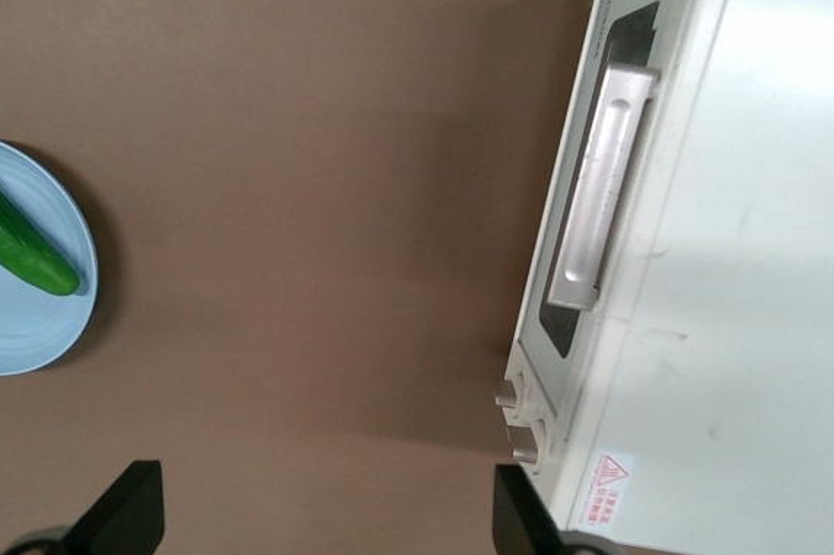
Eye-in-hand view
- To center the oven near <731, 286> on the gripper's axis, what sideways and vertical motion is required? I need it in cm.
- right by 19.9 centimeters, up by 2.7 centimeters
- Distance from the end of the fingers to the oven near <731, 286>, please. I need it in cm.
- roughly 25.0 centimeters
